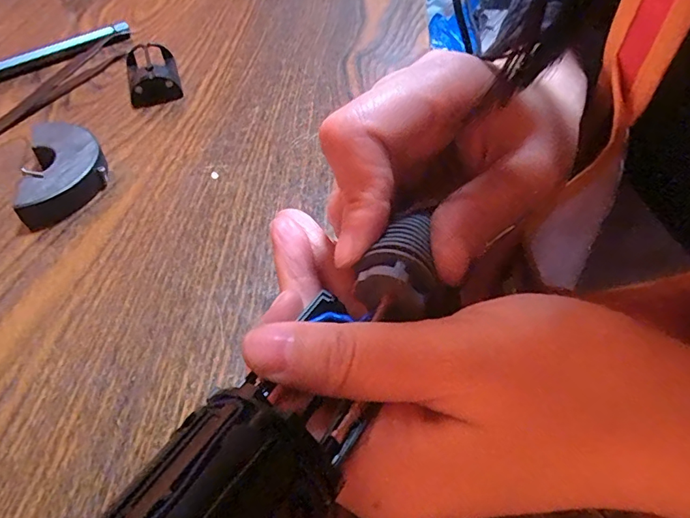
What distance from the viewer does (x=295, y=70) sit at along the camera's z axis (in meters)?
0.295

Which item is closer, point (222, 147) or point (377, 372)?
point (377, 372)

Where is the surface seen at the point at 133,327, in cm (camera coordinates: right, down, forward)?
(-8.0, 2.6, 17.5)

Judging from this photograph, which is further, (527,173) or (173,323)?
(173,323)

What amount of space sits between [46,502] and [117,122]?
0.197 meters

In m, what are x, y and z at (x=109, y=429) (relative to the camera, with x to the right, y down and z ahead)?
(-0.077, 0.055, 0.150)

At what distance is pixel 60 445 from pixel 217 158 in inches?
5.76

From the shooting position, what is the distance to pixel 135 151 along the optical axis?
0.243 m

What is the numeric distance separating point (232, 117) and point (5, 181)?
120 millimetres

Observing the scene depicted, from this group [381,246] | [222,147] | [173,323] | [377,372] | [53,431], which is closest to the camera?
[377,372]

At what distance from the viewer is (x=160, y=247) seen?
0.656 feet

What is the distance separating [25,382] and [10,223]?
86 millimetres

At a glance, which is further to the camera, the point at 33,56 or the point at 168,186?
the point at 33,56

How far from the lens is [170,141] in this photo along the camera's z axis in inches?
9.72

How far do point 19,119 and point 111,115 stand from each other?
0.172 feet

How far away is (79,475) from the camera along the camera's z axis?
5.56 inches

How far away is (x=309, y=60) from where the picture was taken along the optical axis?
30.1 centimetres

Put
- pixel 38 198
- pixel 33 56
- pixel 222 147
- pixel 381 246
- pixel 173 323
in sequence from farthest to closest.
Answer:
1. pixel 33 56
2. pixel 222 147
3. pixel 38 198
4. pixel 173 323
5. pixel 381 246

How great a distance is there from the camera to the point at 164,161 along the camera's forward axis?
0.237 m

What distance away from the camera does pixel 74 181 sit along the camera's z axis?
0.207 meters

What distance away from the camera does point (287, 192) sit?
0.223 meters

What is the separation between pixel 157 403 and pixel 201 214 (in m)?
0.090

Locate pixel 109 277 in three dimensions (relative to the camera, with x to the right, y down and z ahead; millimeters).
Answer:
(-97, 8, 189)
